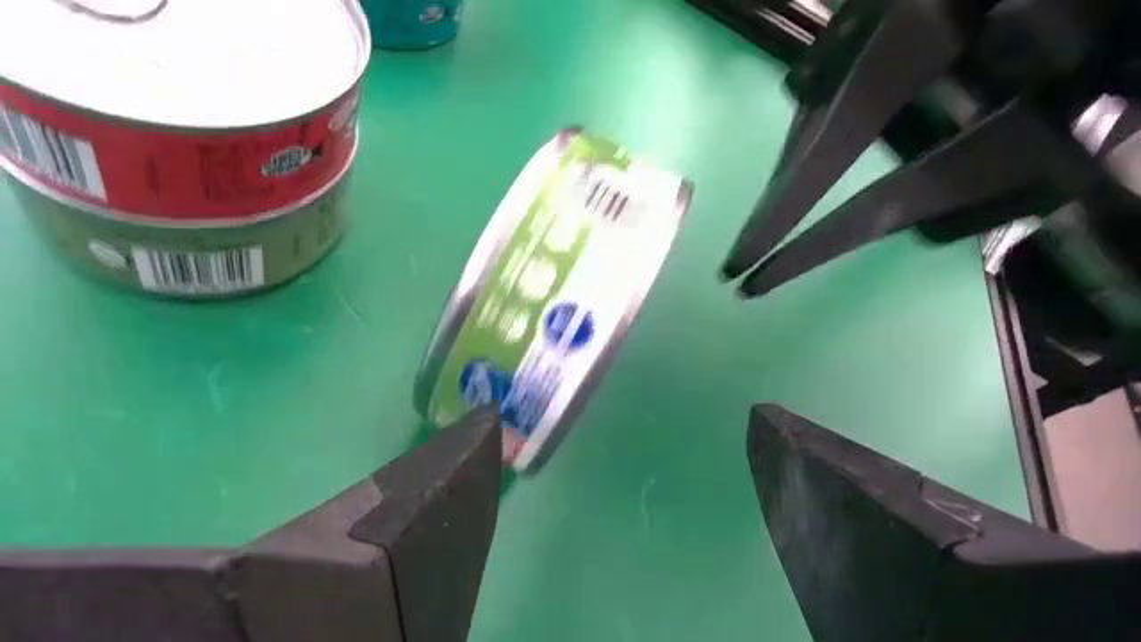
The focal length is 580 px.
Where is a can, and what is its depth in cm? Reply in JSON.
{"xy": [576, 239], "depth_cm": 11.9}
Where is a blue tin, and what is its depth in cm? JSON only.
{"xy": [414, 34], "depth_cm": 25.1}
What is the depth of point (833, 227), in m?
0.147
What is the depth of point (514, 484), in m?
0.164
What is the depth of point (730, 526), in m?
0.182
